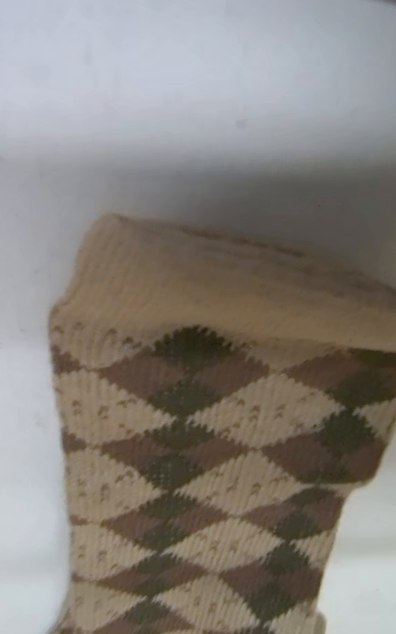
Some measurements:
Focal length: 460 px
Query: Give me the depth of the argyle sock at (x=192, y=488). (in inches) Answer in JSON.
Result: {"answer_in": 5.2}
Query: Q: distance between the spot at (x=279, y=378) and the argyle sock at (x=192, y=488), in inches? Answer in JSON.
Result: {"answer_in": 1.7}
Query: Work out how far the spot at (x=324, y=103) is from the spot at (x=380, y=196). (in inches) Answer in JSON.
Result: {"answer_in": 0.9}
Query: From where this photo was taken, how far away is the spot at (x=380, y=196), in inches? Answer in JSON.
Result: {"answer_in": 3.9}
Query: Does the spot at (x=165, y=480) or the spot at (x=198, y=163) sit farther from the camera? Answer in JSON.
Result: {"answer": "spot at (x=165, y=480)"}
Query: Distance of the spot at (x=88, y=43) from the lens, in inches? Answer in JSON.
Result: {"answer_in": 2.9}
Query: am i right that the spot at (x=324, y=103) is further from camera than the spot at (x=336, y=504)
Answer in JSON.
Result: {"answer": false}
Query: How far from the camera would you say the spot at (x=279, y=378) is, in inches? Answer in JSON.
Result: {"answer_in": 4.5}
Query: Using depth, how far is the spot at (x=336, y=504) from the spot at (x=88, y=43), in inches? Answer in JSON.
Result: {"answer_in": 5.6}
